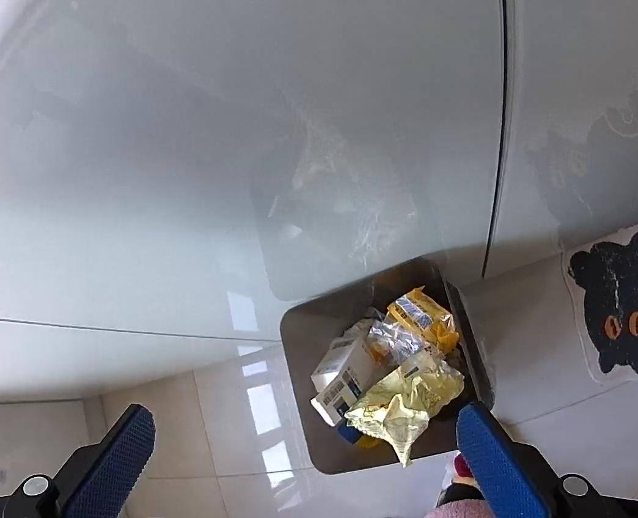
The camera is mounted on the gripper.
farther from camera: pixel (x=494, y=208) or pixel (x=431, y=460)? Tell me briefly. -> Given pixel (x=494, y=208) and pixel (x=431, y=460), the farther one from the lens is pixel (x=431, y=460).
farther from camera: pixel (x=489, y=451) or pixel (x=10, y=357)? Tell me briefly. -> Given pixel (x=489, y=451) and pixel (x=10, y=357), the farther one from the lens is pixel (x=10, y=357).
farther from camera: pixel (x=322, y=259) or pixel (x=550, y=338)? Tell me briefly. -> Given pixel (x=322, y=259) and pixel (x=550, y=338), the farther one from the lens is pixel (x=550, y=338).
What is the distance between the camera and pixel (x=76, y=275) in cm? Tell me briefly. -> The range from the camera to pixel (x=76, y=275) is 21 cm.
I'd like to know the distance between pixel (x=431, y=460) and pixel (x=10, y=357). Report lengths in cm. Tell me briefly. -> Measured point to point, pixel (x=431, y=460) and pixel (x=10, y=357) are 73 cm apart.
